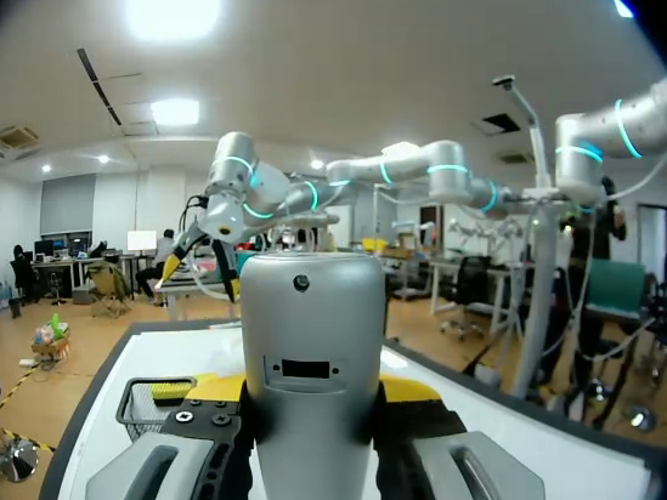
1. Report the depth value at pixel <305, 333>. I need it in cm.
About 7.2 centimeters
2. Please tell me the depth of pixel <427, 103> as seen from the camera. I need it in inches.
About 98.8 inches
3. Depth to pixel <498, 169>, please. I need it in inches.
About 167.1 inches
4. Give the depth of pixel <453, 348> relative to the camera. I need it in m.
About 2.167 meters
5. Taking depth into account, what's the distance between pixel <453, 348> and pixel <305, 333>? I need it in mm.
About 2575 millimeters
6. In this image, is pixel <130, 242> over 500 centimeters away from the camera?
No
